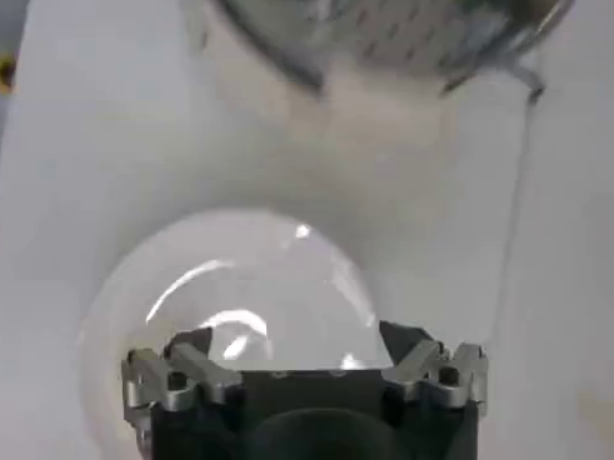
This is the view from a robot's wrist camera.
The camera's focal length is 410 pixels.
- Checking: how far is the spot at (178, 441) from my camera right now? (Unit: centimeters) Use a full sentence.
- The depth of the spot at (178, 441) is 11.0 centimeters.
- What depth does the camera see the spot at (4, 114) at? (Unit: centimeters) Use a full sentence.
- The camera sees the spot at (4, 114) at a depth of 78.0 centimeters.
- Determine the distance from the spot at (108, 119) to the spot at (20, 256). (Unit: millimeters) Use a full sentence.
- The distance separating the spot at (108, 119) and the spot at (20, 256) is roughly 157 millimeters.
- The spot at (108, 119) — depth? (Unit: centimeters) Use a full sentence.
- Measured from the camera, the spot at (108, 119) is 39.4 centimeters away.
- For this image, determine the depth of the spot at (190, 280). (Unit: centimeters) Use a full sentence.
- The estimated depth of the spot at (190, 280) from the camera is 41.0 centimeters.
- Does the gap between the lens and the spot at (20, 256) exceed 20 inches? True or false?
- false
